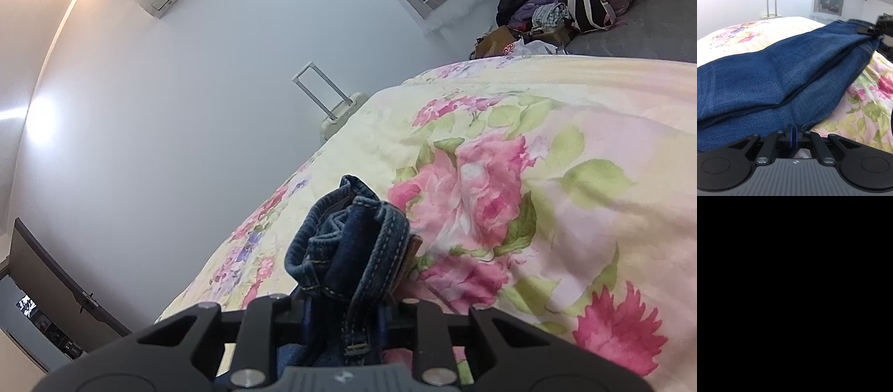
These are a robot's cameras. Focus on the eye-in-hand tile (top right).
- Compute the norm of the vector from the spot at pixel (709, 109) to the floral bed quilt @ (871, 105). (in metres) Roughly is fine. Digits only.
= 0.28
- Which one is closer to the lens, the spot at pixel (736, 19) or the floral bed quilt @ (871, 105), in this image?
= floral bed quilt @ (871, 105)
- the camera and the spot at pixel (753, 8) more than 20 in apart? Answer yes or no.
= yes
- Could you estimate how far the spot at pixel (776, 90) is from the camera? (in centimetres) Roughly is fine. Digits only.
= 18
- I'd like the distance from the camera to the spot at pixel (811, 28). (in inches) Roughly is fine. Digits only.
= 19
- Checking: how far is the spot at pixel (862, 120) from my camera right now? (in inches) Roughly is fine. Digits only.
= 6
